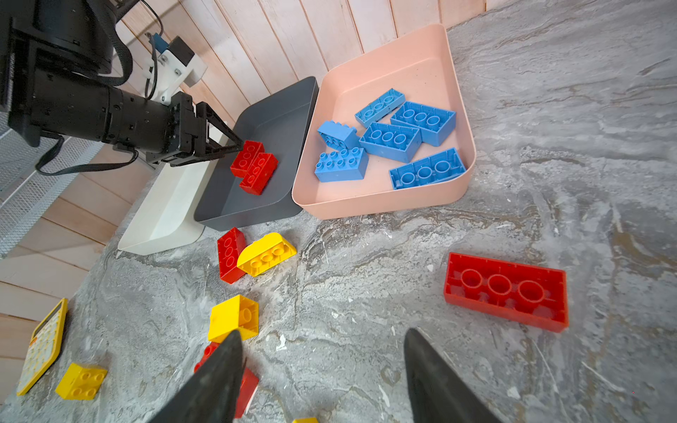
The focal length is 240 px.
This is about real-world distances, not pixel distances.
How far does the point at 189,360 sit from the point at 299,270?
16.0cm

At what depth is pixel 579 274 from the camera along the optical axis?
0.159 meters

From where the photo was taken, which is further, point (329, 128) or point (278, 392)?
point (329, 128)

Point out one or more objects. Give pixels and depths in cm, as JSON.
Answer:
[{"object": "red lego", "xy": [505, 290], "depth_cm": 15.8}]

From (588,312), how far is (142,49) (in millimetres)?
776

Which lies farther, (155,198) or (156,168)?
(156,168)

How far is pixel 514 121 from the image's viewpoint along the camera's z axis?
239 mm

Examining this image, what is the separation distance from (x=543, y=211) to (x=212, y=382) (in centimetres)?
24.3

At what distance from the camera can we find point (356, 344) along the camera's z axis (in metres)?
0.199

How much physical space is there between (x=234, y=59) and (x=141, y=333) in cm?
50.1

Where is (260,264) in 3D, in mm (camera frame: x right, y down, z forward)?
(-74, 64, 284)

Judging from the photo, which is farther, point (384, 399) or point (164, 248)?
point (164, 248)

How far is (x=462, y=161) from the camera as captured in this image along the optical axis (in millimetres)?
237

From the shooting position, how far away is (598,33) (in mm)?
247

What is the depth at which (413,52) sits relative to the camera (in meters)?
0.359

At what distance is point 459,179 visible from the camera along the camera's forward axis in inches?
7.57

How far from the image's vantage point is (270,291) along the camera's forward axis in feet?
0.885

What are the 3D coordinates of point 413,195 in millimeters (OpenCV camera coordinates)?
(83, -10, 215)
